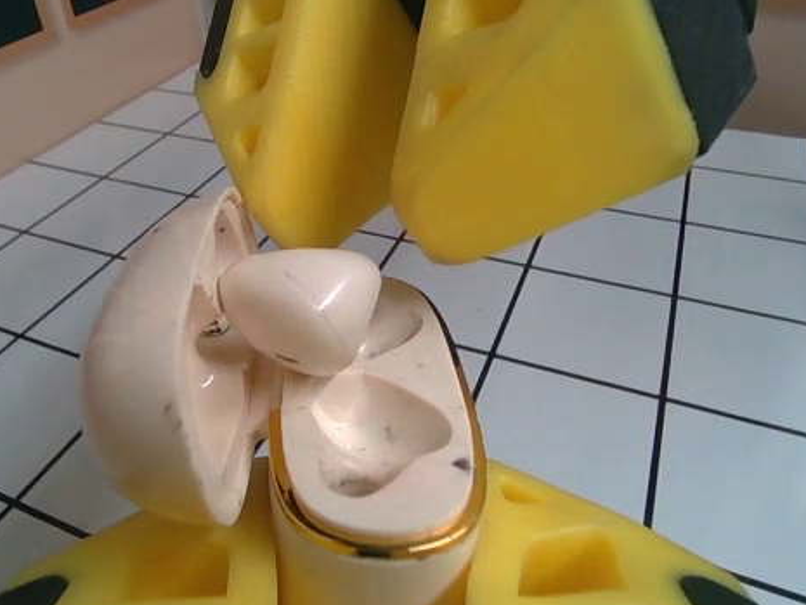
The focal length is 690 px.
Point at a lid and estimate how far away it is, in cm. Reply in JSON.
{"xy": [175, 389], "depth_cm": 5.9}
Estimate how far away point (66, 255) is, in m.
0.542
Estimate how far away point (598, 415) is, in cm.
38.5
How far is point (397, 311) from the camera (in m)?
0.089
